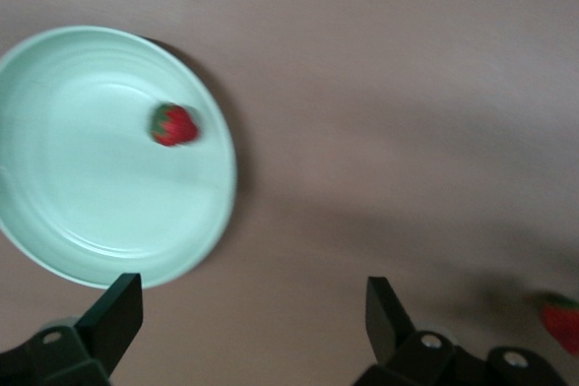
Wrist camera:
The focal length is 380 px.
- the mint-green plate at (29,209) ahead of fingertips along the approach axis (centimeters): 14.0
- the strawberry from fingertips, gripper axes (centimeters; count right and down and forward as positive): -6.1, -7.4, 10.2
- the mint-green plate left or right of hand: left
